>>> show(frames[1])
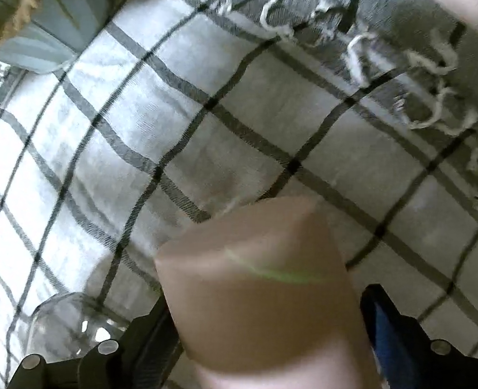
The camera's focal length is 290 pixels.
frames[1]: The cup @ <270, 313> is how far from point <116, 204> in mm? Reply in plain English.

Estimated: 127 mm.

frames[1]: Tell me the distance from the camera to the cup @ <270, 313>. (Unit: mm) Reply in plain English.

75 mm, roughly.

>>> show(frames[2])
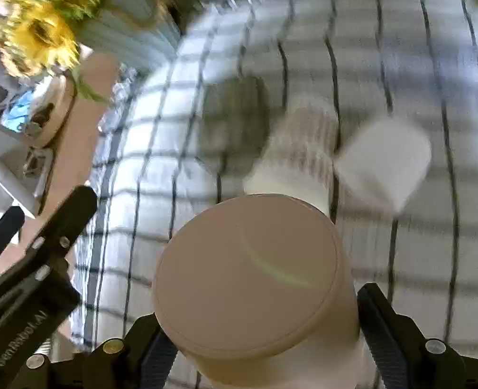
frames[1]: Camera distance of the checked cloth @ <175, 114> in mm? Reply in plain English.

Roughly 167 mm.

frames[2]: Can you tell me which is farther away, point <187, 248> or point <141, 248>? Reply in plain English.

I think point <141, 248>.

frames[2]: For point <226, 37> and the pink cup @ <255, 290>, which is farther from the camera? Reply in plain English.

Point <226, 37> sits farther back.

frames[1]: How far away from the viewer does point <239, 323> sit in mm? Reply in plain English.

Close to 76 mm.

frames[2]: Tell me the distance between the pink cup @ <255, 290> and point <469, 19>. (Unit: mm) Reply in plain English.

Roughly 407 mm.

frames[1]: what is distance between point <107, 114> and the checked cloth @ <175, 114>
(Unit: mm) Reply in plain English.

Roughly 50 mm.

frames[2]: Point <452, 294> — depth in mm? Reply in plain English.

About 185 mm from the camera.

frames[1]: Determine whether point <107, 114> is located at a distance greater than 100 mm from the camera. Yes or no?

Yes.

